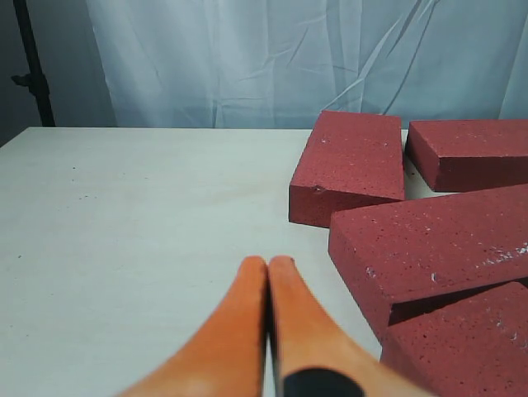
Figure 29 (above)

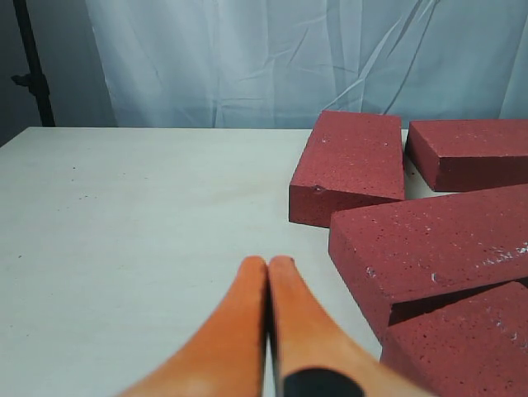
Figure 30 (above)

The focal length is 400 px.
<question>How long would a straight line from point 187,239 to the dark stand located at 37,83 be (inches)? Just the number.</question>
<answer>19.0</answer>
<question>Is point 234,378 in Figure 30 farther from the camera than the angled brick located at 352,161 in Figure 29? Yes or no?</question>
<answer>no</answer>
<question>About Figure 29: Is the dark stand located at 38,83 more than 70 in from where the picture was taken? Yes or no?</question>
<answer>no</answer>
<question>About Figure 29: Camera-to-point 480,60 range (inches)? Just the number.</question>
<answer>26.5</answer>
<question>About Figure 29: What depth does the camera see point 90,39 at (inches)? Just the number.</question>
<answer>26.7</answer>
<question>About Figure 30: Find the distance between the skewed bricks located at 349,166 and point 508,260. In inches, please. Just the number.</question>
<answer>7.5</answer>
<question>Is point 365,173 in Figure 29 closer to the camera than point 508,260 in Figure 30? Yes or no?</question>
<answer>no</answer>
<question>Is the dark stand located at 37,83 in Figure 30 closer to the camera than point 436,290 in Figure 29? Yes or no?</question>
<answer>no</answer>
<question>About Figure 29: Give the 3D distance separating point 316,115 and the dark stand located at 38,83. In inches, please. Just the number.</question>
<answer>19.4</answer>
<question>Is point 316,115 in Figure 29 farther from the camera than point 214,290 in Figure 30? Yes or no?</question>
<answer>yes</answer>
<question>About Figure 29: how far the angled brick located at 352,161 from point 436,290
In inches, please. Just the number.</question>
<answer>8.3</answer>
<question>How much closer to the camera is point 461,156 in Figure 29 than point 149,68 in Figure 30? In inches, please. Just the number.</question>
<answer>7.9</answer>
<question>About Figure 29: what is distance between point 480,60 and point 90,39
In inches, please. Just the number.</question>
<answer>25.2</answer>
